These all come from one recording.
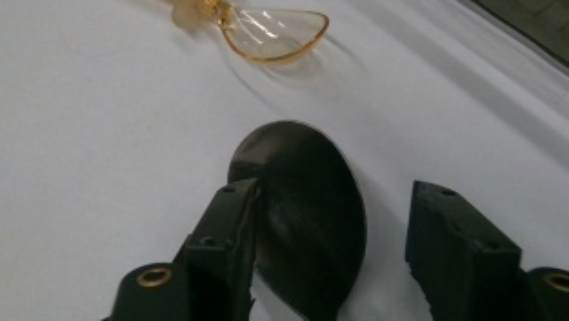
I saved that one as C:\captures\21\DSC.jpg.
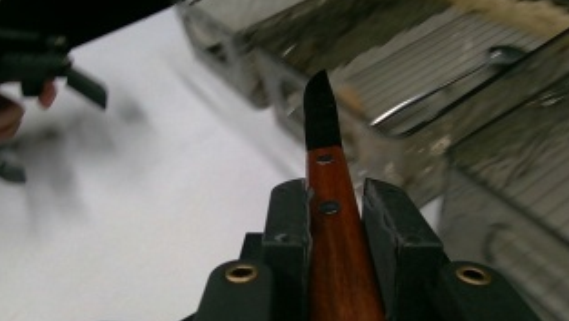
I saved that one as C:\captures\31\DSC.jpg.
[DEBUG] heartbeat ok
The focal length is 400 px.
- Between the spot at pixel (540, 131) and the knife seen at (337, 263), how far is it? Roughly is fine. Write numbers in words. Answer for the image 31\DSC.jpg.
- twenty centimetres
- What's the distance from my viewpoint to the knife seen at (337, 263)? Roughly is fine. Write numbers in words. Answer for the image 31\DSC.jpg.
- nine centimetres
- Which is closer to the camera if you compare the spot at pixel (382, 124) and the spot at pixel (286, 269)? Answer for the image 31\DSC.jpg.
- the spot at pixel (286, 269)
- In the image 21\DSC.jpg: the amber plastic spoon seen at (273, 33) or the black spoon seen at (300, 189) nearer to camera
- the black spoon
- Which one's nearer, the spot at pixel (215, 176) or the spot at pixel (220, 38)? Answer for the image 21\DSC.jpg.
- the spot at pixel (215, 176)
